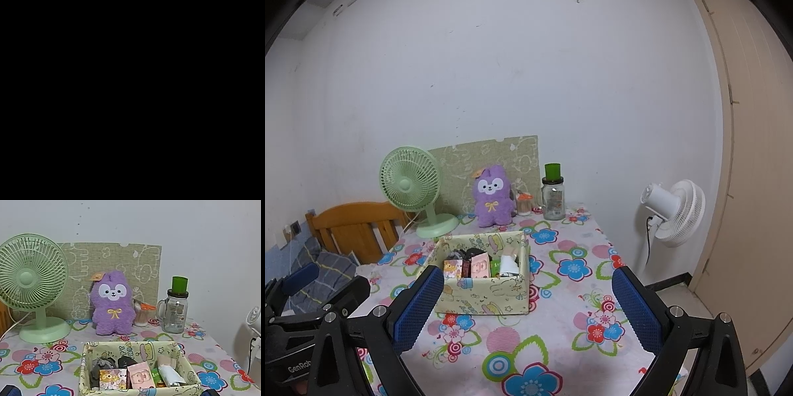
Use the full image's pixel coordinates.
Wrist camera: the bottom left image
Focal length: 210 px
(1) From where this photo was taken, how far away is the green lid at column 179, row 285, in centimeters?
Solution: 64.6 cm
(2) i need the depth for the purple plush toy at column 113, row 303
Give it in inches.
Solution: 26.4 in
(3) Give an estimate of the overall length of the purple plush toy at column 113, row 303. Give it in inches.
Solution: 8.6 in
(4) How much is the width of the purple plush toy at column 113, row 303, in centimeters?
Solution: 13.2 cm
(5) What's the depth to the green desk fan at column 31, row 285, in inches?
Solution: 20.1 in
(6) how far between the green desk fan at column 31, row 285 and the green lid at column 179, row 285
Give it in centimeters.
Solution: 44.7 cm
